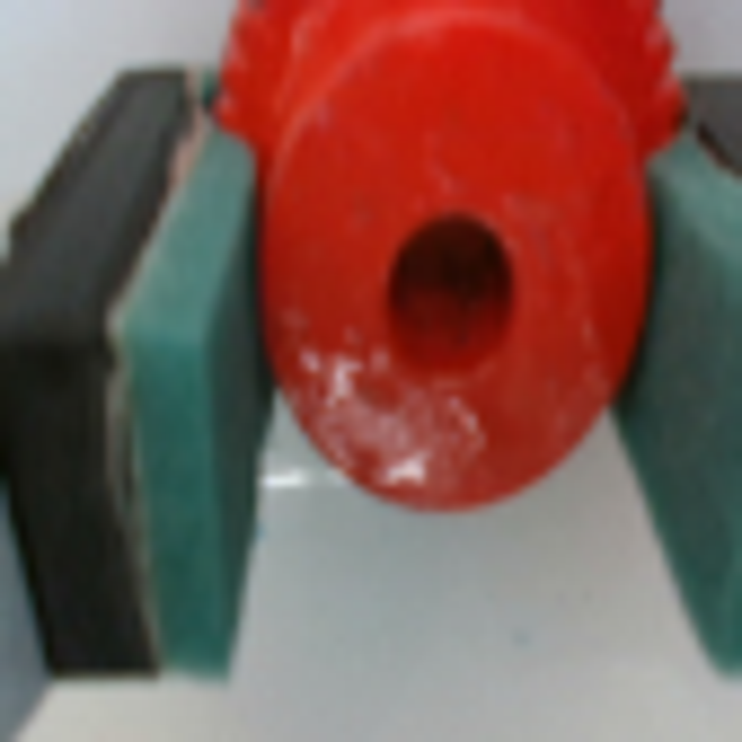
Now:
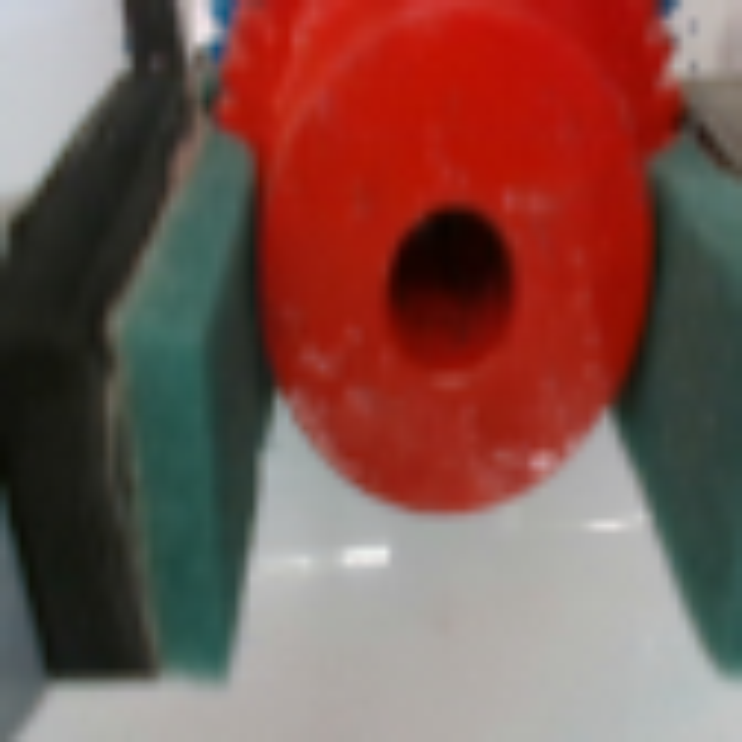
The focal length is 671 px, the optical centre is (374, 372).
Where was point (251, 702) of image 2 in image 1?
out of view
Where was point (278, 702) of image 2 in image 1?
out of view
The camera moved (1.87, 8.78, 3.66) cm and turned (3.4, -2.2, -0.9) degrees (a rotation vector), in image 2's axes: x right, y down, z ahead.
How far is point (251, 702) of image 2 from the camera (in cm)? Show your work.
In image 1: out of view, so can't triangulate
Depth by eye ≈ 33.9 cm
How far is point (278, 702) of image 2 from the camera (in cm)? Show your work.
In image 1: out of view, so can't triangulate
Depth by eye ≈ 33.9 cm
